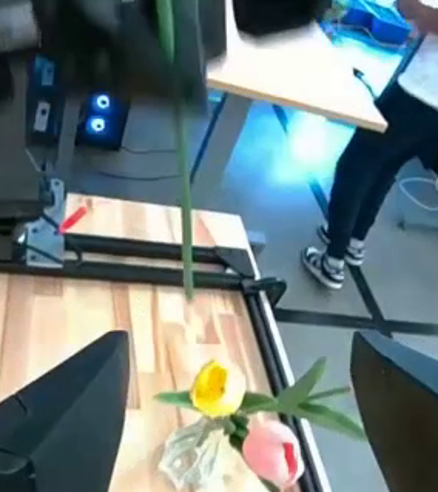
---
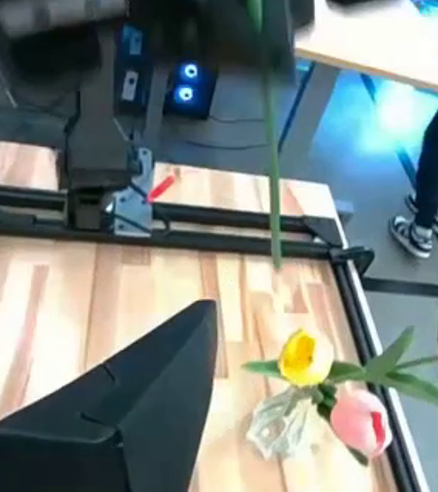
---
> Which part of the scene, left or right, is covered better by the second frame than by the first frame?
left
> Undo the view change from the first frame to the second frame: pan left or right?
right
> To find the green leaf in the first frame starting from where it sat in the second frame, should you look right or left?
left
